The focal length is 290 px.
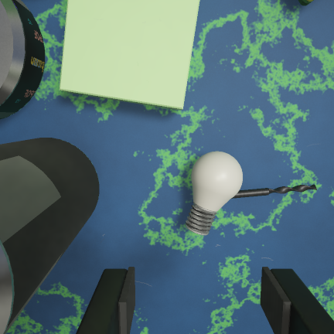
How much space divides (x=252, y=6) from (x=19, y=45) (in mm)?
139

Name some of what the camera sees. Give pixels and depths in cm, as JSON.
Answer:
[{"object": "box", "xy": [130, 38], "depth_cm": 15.9}, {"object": "bulb", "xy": [212, 188], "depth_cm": 16.9}]

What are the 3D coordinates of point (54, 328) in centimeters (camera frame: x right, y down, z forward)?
(-8.2, 11.8, 21.6)

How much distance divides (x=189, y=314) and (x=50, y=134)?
6.38 inches

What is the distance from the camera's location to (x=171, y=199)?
0.660 feet

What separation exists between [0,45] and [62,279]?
0.15 m

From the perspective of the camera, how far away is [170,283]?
0.695 ft

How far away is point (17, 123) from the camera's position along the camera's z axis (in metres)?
0.19

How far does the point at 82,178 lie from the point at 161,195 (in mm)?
59

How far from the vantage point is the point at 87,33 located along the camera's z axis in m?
0.16

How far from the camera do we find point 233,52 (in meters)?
0.18

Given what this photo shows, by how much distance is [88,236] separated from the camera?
0.20 metres

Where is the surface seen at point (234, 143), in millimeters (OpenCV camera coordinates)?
(46, -16, 195)

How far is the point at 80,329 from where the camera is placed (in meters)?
0.07

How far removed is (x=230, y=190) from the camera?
0.557 ft
